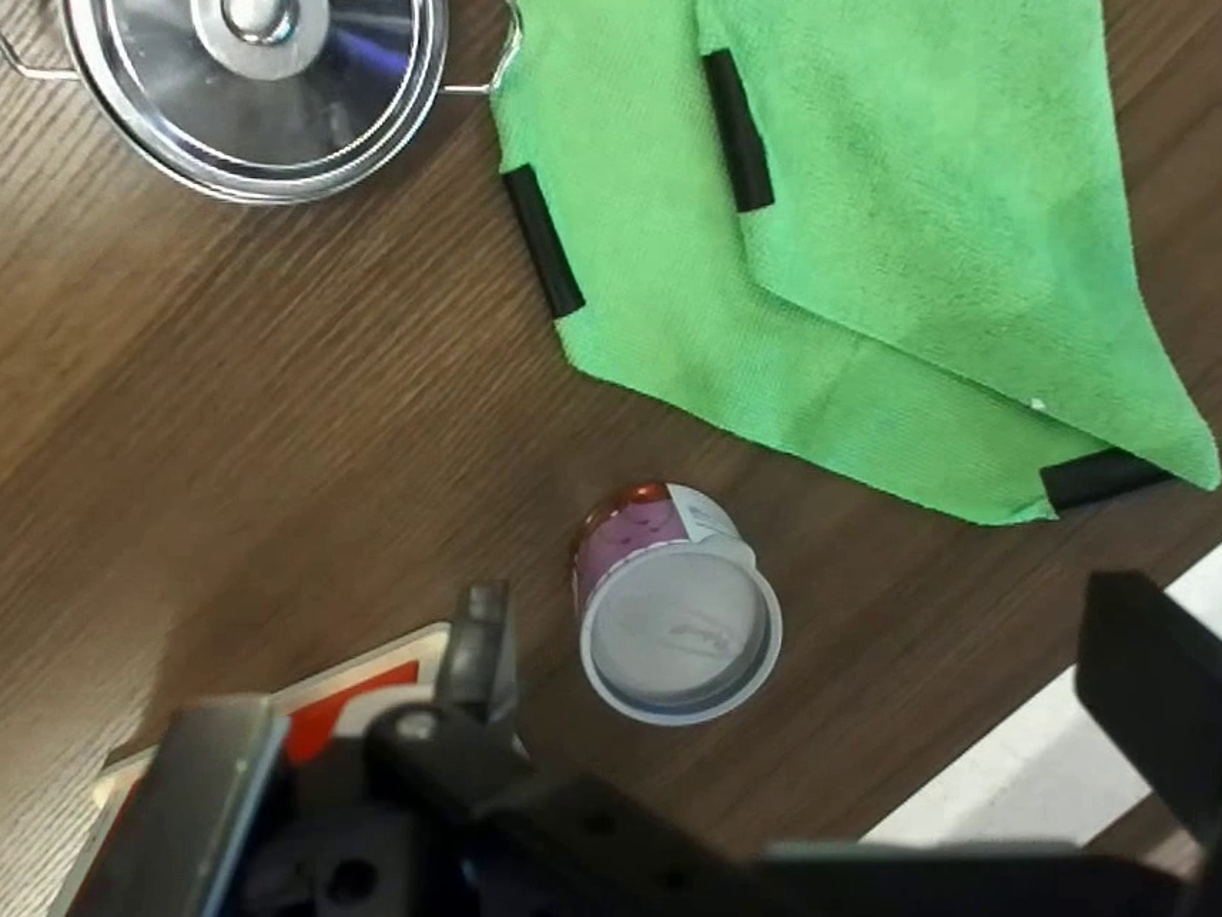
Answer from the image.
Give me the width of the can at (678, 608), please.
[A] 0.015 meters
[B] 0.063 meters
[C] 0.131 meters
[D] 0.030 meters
B
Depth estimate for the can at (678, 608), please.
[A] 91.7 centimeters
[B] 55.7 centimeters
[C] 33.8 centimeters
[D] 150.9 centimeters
C
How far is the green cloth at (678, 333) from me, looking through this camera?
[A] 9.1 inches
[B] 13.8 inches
B
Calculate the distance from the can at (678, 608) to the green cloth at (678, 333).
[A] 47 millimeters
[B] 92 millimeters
B
